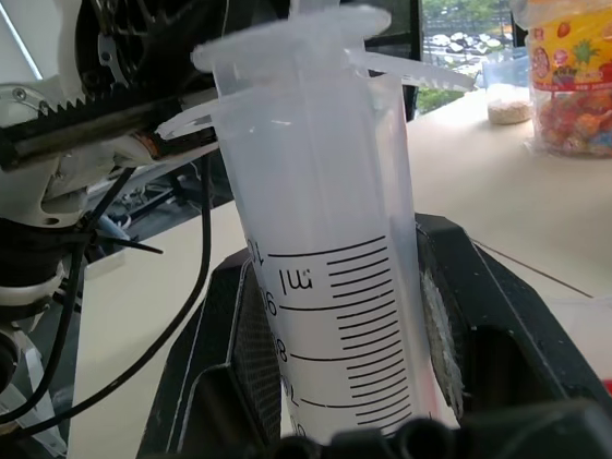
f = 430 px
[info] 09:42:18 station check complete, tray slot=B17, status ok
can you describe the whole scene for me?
a translucent syringe sits upside down between two black gripper jaws, with its printed scale facing the camera. on the left there's a white and black robot arm with dark cables, and on the right a tub of colorful wrapped items stands on a light table. some greenery shows through a window at the back.
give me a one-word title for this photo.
syringe
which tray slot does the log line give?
the log line gives tray slot B17.
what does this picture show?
a big clear plastic syringe with black markings is held between the dark jaws of a gripper above a pale tabletop.
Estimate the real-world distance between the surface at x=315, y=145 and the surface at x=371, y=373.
~4.3 cm
